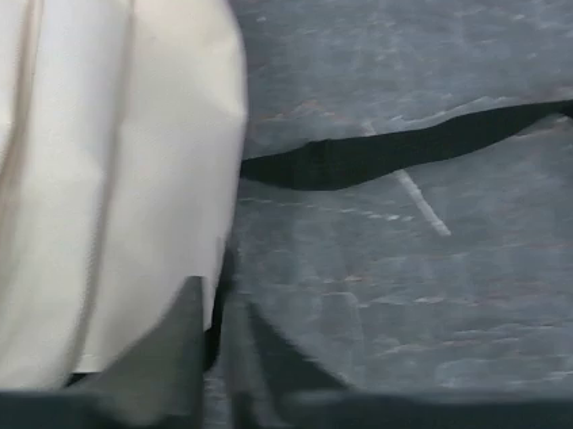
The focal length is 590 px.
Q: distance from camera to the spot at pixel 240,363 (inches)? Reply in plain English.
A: I'd say 3.5 inches.
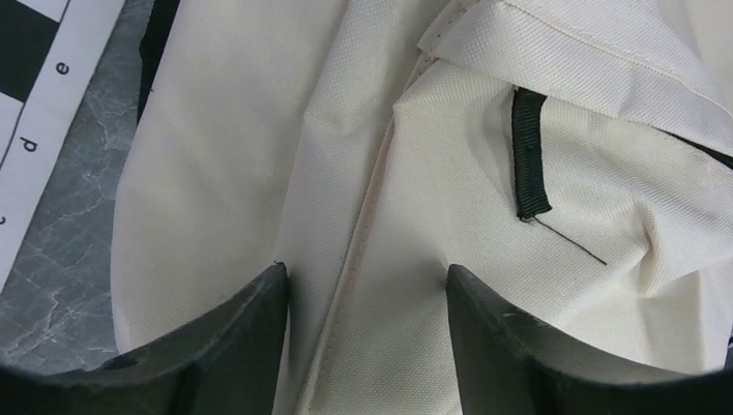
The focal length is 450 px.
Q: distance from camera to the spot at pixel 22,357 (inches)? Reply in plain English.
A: I'd say 8.8 inches.
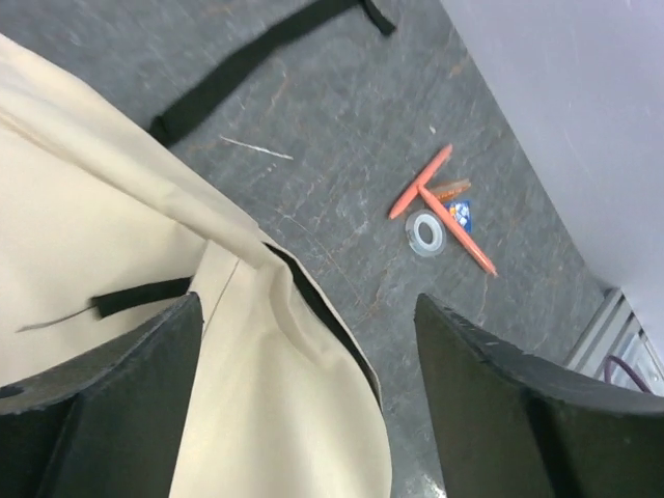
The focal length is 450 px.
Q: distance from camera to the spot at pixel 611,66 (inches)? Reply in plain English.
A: I'd say 21.1 inches.
